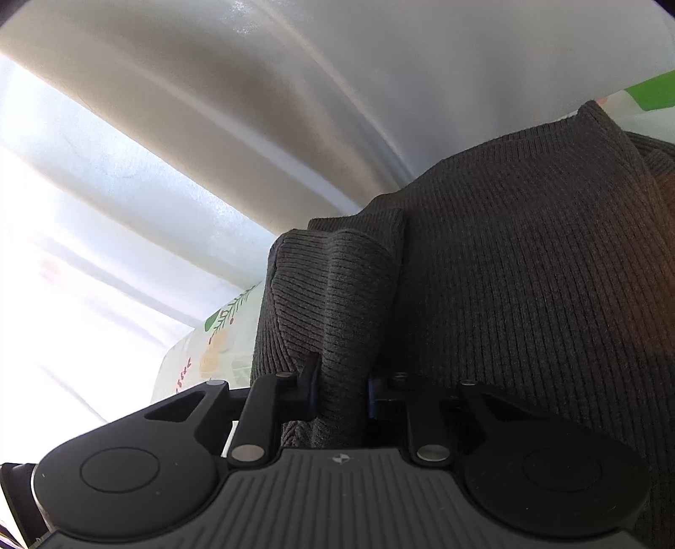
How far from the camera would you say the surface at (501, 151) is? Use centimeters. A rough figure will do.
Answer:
Maybe 18 centimeters.
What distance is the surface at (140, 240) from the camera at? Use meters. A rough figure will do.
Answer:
The surface at (140, 240) sits about 0.39 meters away.
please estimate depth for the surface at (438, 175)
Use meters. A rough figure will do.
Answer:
About 0.22 meters from the camera.
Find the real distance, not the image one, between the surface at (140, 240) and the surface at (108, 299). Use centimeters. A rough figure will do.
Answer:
About 28 centimeters, straight-line.
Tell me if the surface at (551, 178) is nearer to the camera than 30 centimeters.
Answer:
yes
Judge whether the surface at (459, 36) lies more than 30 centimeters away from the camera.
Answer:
no
